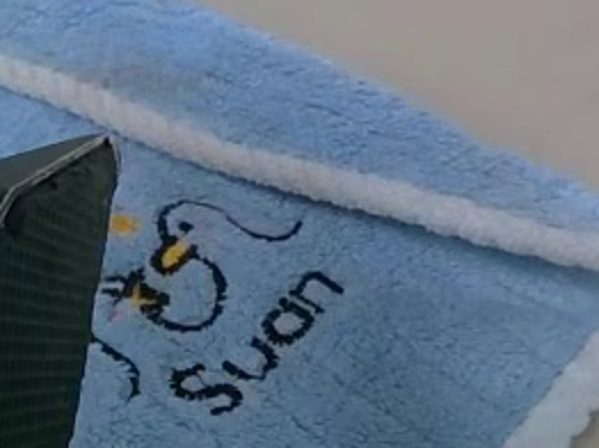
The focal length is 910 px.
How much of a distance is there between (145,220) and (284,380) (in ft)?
0.15

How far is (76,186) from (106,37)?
0.14m

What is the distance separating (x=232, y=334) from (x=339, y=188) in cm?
3.6

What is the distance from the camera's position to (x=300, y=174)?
0.18 m

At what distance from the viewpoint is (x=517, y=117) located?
21.0cm

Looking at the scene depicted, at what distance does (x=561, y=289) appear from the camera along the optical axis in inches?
6.82

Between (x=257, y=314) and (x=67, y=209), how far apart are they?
8.5cm

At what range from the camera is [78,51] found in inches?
8.57

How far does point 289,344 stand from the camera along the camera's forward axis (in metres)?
0.17

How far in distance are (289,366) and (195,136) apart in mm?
58

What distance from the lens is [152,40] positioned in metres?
0.22

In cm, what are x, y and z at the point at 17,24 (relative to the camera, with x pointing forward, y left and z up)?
(22.8, 7.2, 5.1)

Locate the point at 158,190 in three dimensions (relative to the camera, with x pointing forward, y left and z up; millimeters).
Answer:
(192, 29, 7)

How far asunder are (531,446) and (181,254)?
7.4 cm

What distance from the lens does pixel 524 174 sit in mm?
187

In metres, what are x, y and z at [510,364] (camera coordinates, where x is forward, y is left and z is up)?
(0.163, -0.038, -0.025)

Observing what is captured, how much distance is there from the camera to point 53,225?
8.6 cm

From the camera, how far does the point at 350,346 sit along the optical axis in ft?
0.55
